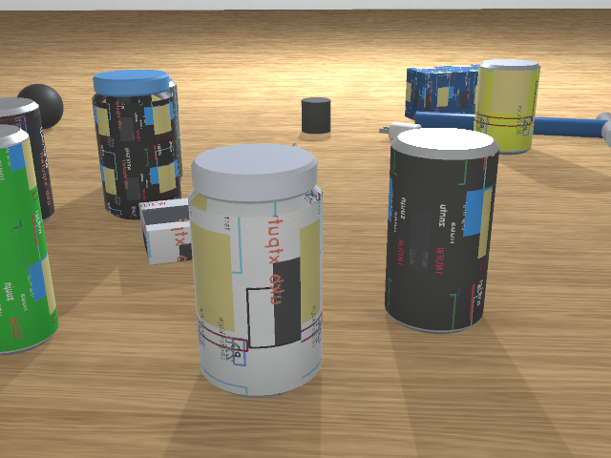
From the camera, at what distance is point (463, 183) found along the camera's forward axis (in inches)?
15.44

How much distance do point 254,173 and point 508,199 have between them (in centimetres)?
42.6

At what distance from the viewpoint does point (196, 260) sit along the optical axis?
1.157ft

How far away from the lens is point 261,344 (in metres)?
0.350

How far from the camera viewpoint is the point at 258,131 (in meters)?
0.981

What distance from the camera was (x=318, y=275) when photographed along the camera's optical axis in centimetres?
36.1

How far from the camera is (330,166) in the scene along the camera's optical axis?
2.632 feet

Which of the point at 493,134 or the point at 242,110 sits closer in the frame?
the point at 493,134

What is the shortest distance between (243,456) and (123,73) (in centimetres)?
41.2

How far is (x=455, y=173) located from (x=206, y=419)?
19.6cm

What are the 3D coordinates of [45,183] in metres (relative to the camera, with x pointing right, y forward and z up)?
(-0.240, 0.620, 0.042)

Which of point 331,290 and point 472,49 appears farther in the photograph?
point 472,49

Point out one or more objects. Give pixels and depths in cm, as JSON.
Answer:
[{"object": "jar", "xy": [258, 267], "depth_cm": 33.4}, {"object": "can", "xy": [507, 103], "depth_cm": 81.9}]

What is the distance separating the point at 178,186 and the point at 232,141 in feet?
0.936

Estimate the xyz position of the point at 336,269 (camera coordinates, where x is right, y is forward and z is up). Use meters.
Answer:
(0.024, 0.527, -0.032)

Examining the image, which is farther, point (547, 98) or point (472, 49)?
point (472, 49)

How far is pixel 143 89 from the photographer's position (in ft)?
1.943

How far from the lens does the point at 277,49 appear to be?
6.533 ft
